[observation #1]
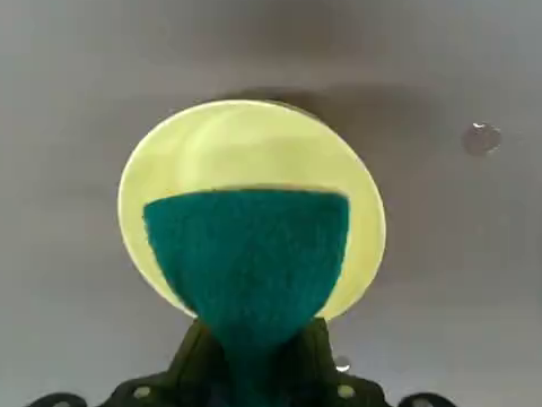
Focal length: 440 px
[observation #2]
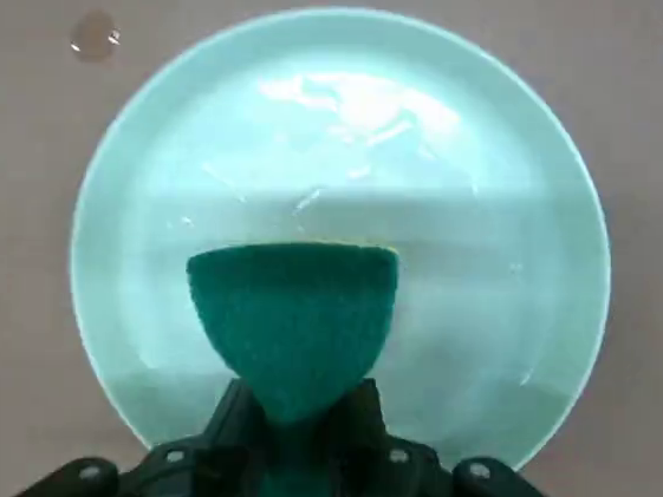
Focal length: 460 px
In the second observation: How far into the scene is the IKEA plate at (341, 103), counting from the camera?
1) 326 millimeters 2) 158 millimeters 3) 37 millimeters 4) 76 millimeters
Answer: 2
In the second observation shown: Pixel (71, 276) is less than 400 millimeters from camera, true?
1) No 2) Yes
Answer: 2
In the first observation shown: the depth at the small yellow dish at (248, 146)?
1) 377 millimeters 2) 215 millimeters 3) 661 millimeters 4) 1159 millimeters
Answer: 2
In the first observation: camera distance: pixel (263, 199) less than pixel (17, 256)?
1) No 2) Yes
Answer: 2
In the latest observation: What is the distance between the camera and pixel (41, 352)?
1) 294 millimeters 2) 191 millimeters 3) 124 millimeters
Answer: 2
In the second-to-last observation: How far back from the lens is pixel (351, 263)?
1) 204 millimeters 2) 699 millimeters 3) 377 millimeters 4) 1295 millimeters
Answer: 1
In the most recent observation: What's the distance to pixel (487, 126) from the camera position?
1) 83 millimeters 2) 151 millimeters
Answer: 2
